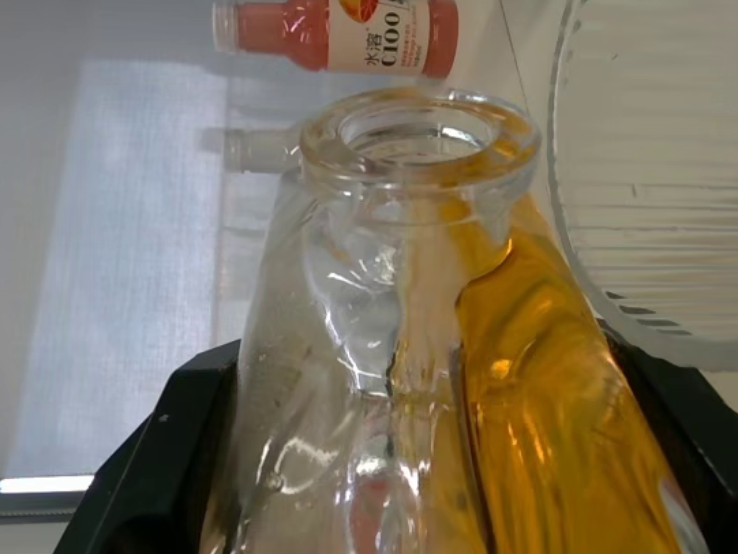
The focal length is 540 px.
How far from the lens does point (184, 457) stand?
64mm

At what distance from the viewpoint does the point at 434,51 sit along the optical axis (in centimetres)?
44.3

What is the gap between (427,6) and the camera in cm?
44.0

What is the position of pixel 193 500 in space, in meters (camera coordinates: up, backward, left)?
(-0.027, -0.064, 0.021)

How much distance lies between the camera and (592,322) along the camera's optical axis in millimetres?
81

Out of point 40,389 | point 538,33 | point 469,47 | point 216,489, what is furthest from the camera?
point 40,389

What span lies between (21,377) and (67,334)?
7.5cm

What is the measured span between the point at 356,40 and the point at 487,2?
11.1 cm

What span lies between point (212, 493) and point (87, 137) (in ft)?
2.92

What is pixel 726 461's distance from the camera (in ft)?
0.21

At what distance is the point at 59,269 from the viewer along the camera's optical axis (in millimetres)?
740

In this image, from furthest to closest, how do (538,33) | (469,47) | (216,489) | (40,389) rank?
(40,389) → (469,47) → (538,33) → (216,489)

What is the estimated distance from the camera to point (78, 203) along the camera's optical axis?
0.78m

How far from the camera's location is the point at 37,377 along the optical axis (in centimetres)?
68.7

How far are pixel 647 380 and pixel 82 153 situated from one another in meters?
0.90

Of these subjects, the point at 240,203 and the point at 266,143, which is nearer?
the point at 266,143

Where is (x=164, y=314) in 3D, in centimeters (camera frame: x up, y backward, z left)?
(-5.3, -75.0, 28.8)

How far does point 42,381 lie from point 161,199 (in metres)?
0.30

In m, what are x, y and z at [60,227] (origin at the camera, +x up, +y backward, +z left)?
(0.071, -0.762, 0.443)

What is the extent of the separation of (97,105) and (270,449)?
919 millimetres

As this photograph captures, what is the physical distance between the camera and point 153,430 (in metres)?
0.07

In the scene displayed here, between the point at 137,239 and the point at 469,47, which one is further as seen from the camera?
the point at 137,239

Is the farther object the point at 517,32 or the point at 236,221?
the point at 236,221
